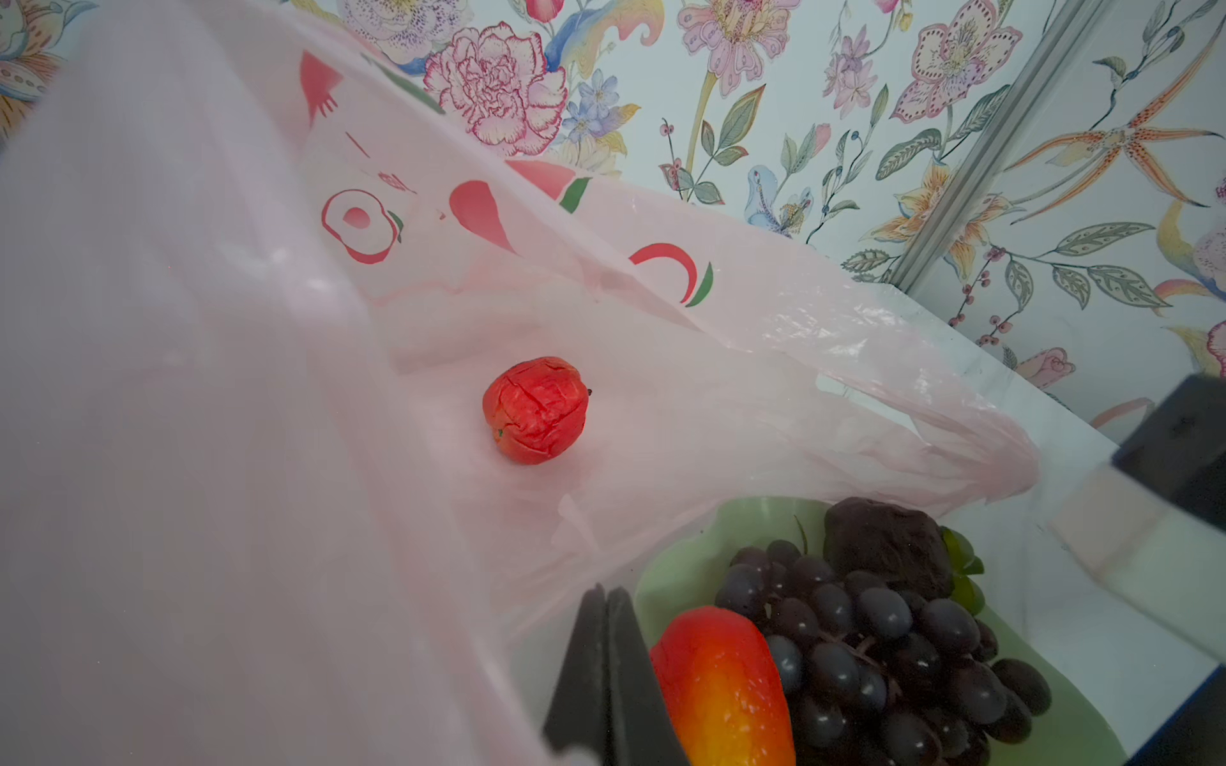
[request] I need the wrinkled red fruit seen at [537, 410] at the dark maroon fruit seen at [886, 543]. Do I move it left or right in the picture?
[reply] Right
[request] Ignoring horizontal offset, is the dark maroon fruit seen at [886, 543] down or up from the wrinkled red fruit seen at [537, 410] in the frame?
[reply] Down
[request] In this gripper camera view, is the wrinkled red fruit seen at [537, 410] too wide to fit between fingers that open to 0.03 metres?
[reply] Yes
